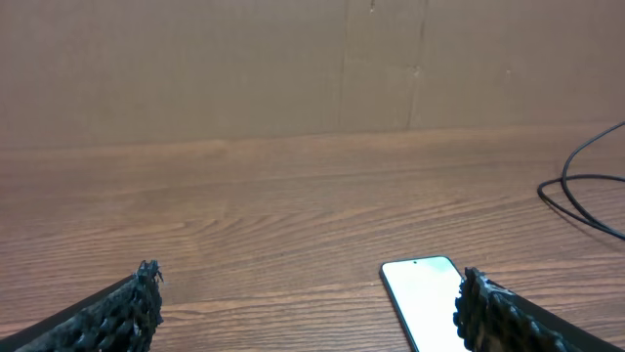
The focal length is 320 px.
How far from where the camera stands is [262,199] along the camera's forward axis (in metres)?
0.437

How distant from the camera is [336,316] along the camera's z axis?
0.919 feet

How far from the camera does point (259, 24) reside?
0.529 m

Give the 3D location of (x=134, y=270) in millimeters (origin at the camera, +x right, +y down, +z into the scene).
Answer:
(-184, 97, 324)

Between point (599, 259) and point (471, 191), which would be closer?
point (599, 259)

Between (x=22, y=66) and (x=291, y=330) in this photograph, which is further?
(x=22, y=66)

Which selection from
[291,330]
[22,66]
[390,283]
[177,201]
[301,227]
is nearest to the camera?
[291,330]

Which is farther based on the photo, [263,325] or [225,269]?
[225,269]

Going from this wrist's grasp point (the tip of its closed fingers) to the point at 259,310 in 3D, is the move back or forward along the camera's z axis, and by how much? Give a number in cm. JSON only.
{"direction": "forward", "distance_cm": 19.0}

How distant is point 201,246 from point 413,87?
19.18 inches

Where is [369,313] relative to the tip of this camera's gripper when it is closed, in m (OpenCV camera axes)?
(0.051, 0.089, 0.187)

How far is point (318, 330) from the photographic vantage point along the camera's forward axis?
268 millimetres

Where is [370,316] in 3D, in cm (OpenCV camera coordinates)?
(5.1, 12.4, 28.0)

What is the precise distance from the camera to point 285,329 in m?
0.269

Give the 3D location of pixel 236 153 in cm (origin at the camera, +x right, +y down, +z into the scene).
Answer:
(-13.5, -4.1, 56.1)

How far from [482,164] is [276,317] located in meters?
0.426

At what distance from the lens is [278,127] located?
619 mm

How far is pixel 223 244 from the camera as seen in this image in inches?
14.11

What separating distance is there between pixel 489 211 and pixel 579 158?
27.7 cm

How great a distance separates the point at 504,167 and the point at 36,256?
646mm

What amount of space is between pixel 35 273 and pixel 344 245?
1.052 ft

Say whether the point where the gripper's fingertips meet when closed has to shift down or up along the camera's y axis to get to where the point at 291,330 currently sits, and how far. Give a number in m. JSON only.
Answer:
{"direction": "down", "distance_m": 0.096}

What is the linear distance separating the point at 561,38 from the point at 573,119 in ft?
0.650

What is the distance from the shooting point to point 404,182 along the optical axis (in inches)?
18.77

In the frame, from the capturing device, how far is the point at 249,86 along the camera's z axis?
57.4 cm

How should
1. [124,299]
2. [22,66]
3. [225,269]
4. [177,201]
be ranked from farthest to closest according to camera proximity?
[22,66] → [177,201] → [225,269] → [124,299]

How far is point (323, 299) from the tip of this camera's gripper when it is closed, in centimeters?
21.6
